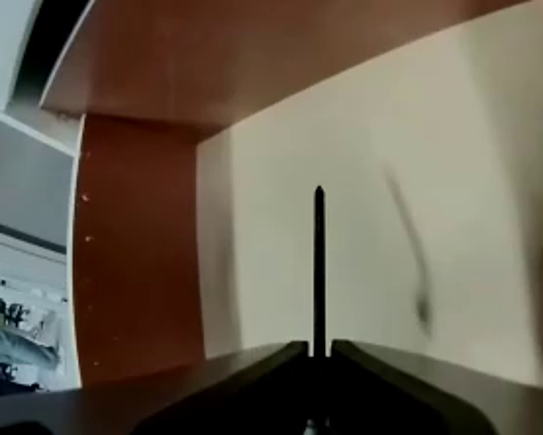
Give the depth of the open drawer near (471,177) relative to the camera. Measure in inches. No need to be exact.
I'd estimate 5 in.
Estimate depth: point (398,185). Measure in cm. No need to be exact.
Depth: 14 cm.
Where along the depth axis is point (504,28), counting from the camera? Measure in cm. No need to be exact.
Roughly 10 cm from the viewpoint.
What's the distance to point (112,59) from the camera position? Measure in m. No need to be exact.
I'd estimate 0.14 m.
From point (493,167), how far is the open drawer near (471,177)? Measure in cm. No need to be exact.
Roughly 1 cm in a straight line.
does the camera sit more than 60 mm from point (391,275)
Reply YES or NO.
YES.
